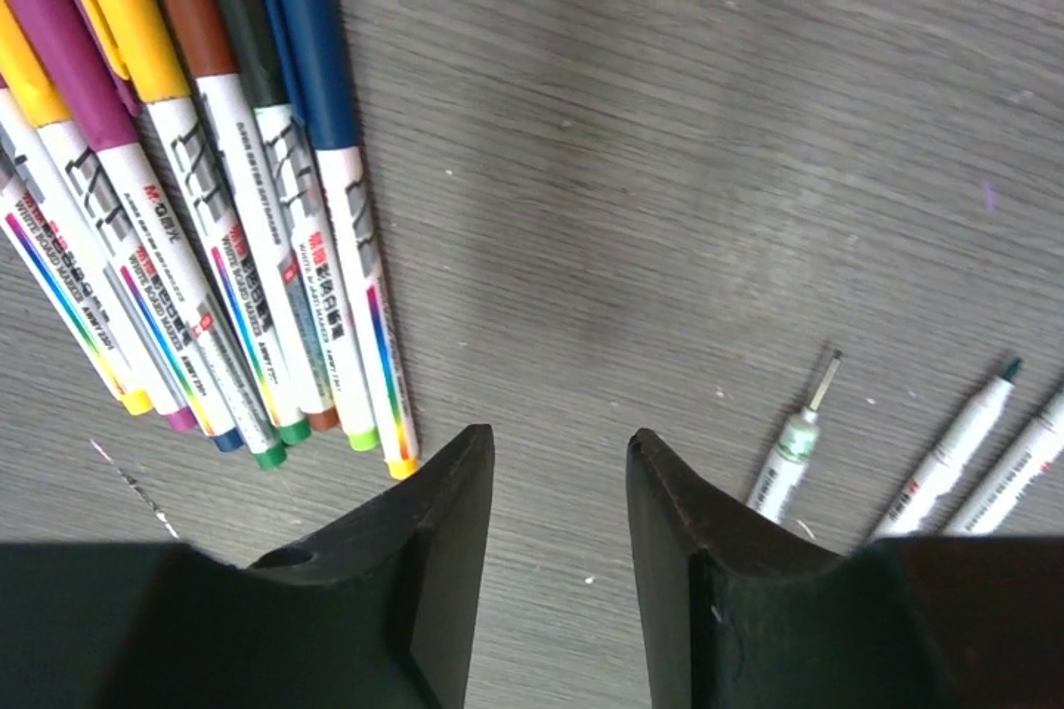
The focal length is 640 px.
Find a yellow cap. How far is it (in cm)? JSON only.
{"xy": [121, 33], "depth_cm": 14.2}
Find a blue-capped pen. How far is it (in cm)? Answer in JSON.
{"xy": [352, 207], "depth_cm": 16.0}
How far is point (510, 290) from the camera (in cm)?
17.8
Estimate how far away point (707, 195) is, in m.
0.16
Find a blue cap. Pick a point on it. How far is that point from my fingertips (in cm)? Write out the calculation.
Where the fingertips would meet: pixel (555, 440), depth ≈ 14.9 cm
Blue cap: pixel (325, 48), depth ≈ 14.2 cm
Ahead = object depth − fingertip depth = 14.2 − 14.9 = -0.7 cm
Right of the fingertips ≈ -5.1 cm
Down from the fingertips ≈ -8.8 cm
Straight-line distance = √(ahead² + right² + down²) = √((-0.7)² + (-5.1)² + (-8.8)²) = 10.2 cm
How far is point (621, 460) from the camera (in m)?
0.20
